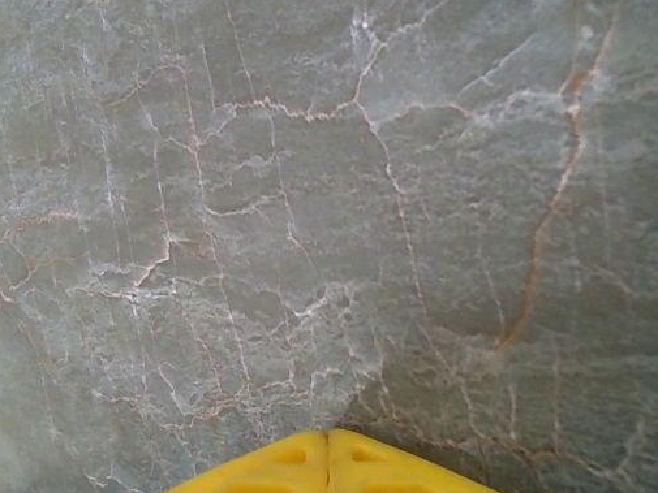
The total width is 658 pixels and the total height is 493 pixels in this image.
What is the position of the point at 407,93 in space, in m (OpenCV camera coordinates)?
(0.012, -0.023, 0.076)

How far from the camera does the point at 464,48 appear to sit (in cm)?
7.0

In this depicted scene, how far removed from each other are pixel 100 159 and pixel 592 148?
0.368ft

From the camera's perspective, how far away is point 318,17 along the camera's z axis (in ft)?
0.28

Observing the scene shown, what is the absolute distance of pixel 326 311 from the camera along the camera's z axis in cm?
9.0

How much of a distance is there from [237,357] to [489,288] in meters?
0.06

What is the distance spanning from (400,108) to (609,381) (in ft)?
0.15

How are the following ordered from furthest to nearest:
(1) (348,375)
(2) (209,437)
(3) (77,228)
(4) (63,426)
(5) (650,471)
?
1. (4) (63,426)
2. (3) (77,228)
3. (2) (209,437)
4. (1) (348,375)
5. (5) (650,471)

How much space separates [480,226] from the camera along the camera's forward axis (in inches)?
2.80

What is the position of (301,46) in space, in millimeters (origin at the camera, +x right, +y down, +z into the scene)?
(-5, -34, 87)

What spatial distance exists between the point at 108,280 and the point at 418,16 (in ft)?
0.34

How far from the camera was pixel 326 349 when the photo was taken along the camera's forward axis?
91mm

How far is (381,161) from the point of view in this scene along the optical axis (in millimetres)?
80

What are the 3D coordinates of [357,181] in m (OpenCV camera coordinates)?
(0.005, -0.010, 0.083)

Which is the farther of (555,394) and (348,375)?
(348,375)

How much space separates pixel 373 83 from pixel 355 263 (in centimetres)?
2.9

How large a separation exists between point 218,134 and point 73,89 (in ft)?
0.19

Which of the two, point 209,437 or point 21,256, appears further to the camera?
point 21,256

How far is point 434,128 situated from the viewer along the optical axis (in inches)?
2.90

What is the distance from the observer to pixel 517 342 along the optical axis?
7.0cm

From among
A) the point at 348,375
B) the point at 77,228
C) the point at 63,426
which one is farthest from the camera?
the point at 63,426

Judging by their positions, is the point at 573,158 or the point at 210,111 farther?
the point at 210,111

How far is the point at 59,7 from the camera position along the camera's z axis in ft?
0.43
